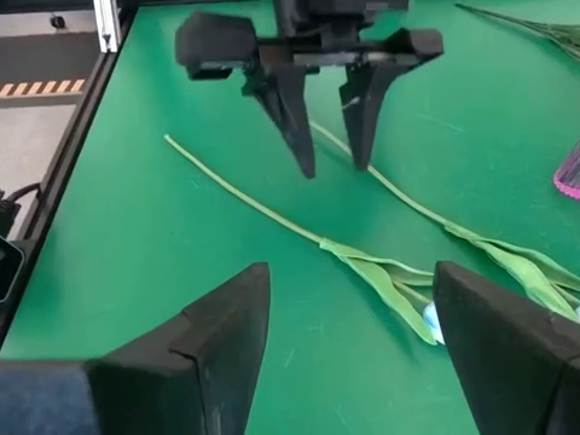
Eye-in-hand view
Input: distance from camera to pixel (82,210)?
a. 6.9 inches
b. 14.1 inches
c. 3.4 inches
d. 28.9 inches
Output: b
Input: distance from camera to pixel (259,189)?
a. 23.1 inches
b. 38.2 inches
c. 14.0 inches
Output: c
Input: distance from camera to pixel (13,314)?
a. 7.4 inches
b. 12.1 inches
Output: b
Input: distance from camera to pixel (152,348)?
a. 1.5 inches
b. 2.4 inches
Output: b
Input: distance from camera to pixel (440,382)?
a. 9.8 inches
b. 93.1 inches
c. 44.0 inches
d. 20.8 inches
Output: a
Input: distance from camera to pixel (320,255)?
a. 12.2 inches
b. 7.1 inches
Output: a
